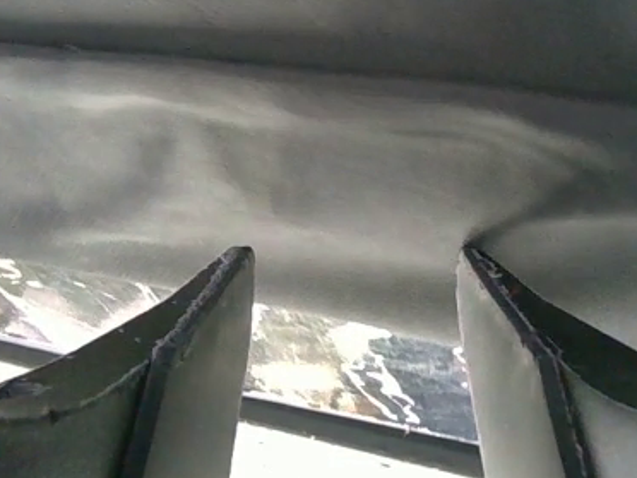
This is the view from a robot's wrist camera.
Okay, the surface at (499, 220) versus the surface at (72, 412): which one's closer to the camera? surface at (72, 412)
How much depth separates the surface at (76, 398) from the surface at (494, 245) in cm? 6.8
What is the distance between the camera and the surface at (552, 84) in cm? 10.5
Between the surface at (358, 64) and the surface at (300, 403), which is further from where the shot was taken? surface at (300, 403)
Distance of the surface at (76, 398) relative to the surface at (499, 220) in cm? 9.0
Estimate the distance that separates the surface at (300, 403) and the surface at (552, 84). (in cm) 20.4
